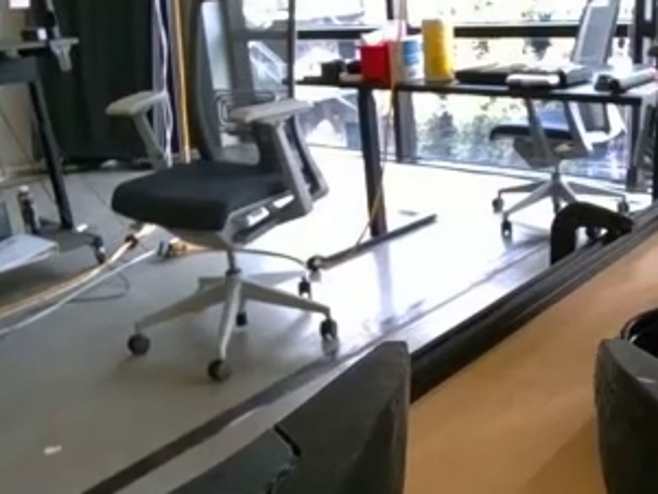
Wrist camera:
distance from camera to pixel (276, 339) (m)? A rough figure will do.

Its depth is about 2.46 m.

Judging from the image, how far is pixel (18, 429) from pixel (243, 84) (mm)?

About 1178 mm apart.

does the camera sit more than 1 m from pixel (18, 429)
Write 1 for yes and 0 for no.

1

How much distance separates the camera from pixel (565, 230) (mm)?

Approximately 691 mm.

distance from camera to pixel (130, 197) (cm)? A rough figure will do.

The camera is 217 cm from pixel (130, 197).

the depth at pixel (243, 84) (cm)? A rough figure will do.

It's 224 cm away.

